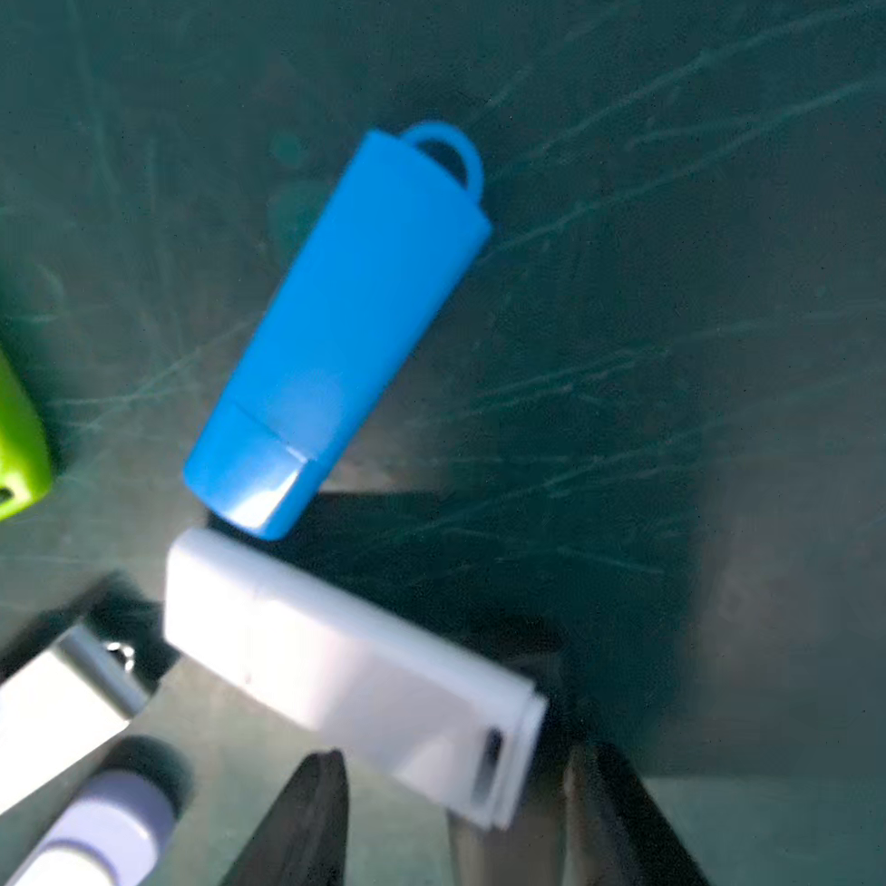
Q1. Report the depth value at the flat white plastic flash drive located at (344,666).
A1. 8.6 centimetres.

Q2. gripper aperture needed for the flat white plastic flash drive located at (344,666)?
A2. 2.0 centimetres.

Q3. In the real world, how long is the flat white plastic flash drive located at (344,666)?
A3. 5.8 centimetres.

